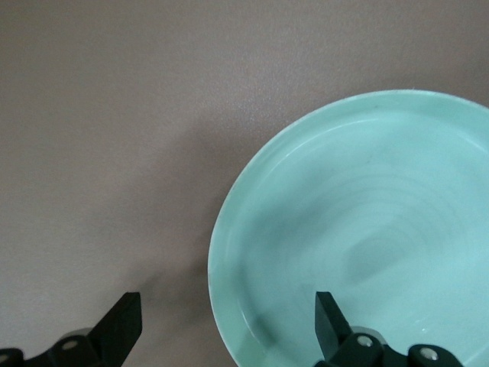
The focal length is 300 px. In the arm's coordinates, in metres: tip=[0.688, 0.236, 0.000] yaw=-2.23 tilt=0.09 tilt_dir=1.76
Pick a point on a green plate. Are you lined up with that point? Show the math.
Green plate: at (361, 206)
Spot straight below the gripper: (228, 297)
Gap right in the image ~ 0.073 m
Gap up in the image ~ 0.050 m
Image right, in the arm's axes = (cos(yaw), sin(yaw)) = (cos(-2.23), sin(-2.23)) = (-0.612, -0.790)
Image up, in the arm's axes = (-sin(yaw), cos(yaw)) = (0.790, -0.612)
Move = gap right * image right + gap up * image up = 0.073 * (-0.612, -0.790) + 0.050 * (0.790, -0.612) = (-0.005, -0.088) m
New position = tip + move = (0.688, 0.236) + (-0.005, -0.088) = (0.683, 0.148) m
Length of the move = sqrt((-0.005)**2 + (-0.088)**2) = 0.088 m
Lined up (within 0.02 m)? 0.088 >= 0.02, so no
